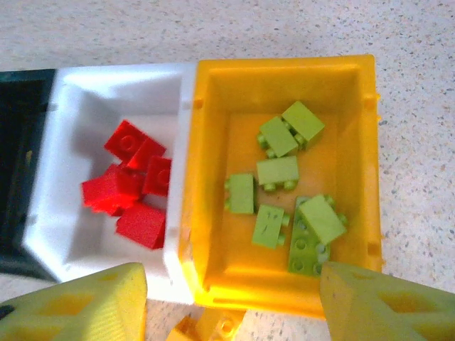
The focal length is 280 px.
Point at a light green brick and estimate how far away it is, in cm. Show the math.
Pixel: (303, 123)
Opposite edges: (286, 110), (316, 140)
Apparent span = sqrt((316 - 286)^2 + (140 - 110)^2) = 42 px
Physical span: about 3.5 cm
Distance from the camera = focal length * physical span / apparent span = 280 * 3.5 / 42 = 23.3 cm
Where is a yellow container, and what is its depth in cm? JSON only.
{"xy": [231, 273], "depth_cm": 22.6}
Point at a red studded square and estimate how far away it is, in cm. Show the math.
Pixel: (158, 170)
Opposite edges: (154, 194), (159, 156)
Apparent span = sqrt((159 - 154)^2 + (194 - 156)^2) = 38 px
Physical span: about 3.1 cm
Distance from the camera = focal length * physical span / apparent span = 280 * 3.1 / 38 = 22.8 cm
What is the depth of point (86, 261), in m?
0.239
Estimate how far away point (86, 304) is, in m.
0.067
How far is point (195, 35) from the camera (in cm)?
29.8
